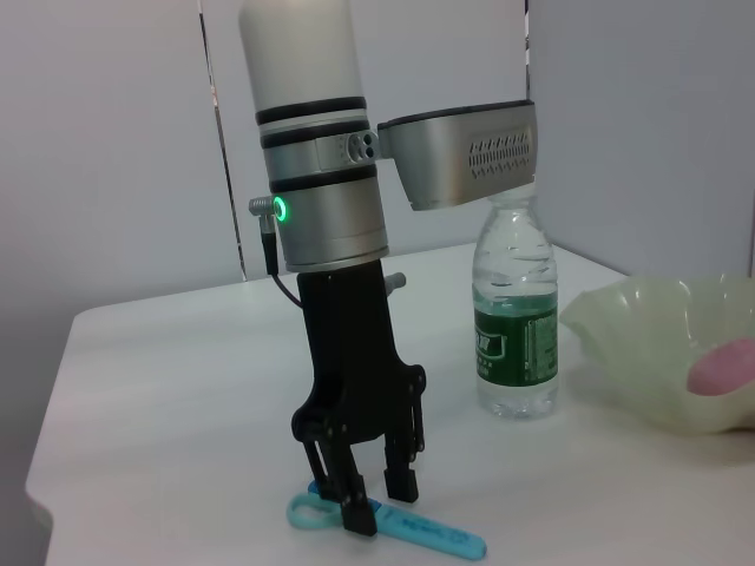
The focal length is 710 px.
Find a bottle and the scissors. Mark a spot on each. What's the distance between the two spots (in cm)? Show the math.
Bottle: at (514, 285), depth ≈ 48.9 cm
Scissors: at (396, 524), depth ≈ 40.9 cm
Gap across the image ≈ 15.9 cm
Depth gap = 48.9 - 40.9 = 8.0 cm
Total distance = sqrt(gap across the image^2 + depth gap^2) = sqrt(15.9^2 + 8.0^2) = 17.8 cm
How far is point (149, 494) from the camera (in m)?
0.472
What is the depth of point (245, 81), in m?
0.856
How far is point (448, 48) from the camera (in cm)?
91.2
